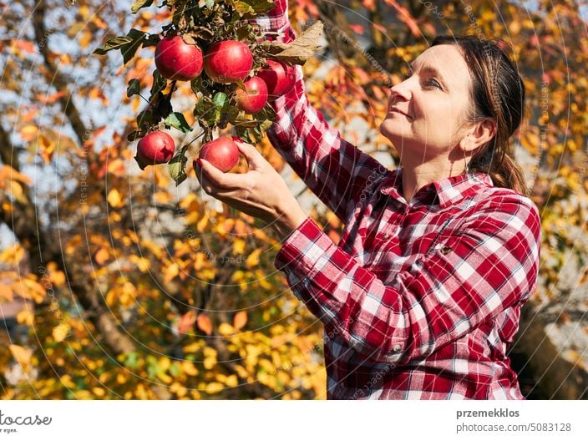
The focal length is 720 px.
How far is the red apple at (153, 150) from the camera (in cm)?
130.6
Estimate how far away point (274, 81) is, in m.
1.45
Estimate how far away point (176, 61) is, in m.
1.26
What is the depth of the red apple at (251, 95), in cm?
134.8
